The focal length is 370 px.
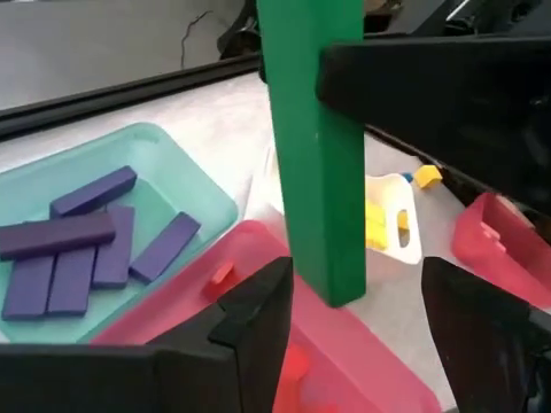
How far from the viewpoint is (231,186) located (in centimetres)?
44.7

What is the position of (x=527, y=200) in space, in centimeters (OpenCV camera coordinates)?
(6.9, -0.2, 9.6)

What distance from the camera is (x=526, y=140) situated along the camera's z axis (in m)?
0.09

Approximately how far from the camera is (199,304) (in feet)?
1.14

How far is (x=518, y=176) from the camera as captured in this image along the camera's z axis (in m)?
0.09

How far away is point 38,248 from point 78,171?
0.227 feet

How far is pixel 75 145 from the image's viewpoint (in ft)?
1.27

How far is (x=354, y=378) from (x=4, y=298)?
31.0 cm

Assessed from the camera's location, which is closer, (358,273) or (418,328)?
(358,273)

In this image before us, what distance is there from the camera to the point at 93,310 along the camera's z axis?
1.021 feet

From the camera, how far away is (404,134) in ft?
0.29

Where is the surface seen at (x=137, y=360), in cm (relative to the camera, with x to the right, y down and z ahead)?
(-1.3, 1.5, 3.7)

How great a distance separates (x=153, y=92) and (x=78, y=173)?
17.0cm

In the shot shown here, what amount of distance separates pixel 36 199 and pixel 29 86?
53.80 inches

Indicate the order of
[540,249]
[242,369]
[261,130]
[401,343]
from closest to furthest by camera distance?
1. [242,369]
2. [401,343]
3. [261,130]
4. [540,249]

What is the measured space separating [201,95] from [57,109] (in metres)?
0.17

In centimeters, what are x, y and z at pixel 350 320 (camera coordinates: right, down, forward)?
(7.1, 10.6, 34.0)

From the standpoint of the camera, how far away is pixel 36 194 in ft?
1.01

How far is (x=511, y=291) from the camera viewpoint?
1.796 feet

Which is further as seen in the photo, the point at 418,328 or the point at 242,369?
the point at 418,328

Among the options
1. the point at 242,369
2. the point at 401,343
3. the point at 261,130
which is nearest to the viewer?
the point at 242,369

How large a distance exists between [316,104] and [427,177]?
598 millimetres

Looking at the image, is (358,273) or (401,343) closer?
(358,273)
